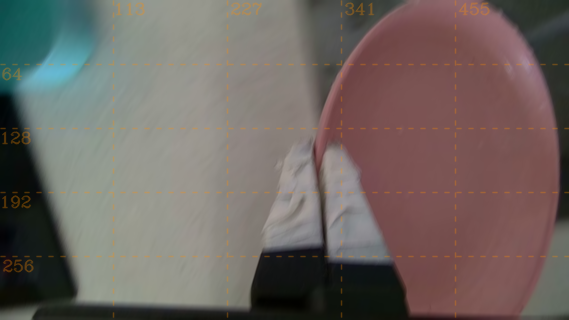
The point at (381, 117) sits 6.2 inches from the camera.
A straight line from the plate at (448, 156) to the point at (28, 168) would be 14.4 inches long.
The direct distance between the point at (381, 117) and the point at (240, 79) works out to 6.2 inches.
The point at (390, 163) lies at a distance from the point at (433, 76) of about 2.2 inches.
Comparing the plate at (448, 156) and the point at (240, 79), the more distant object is the point at (240, 79).
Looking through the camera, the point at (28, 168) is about 11.1 inches away.
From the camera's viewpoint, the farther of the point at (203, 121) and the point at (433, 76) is the point at (203, 121).
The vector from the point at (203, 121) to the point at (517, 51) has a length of 9.5 inches.
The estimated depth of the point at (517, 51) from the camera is 6.8 inches.
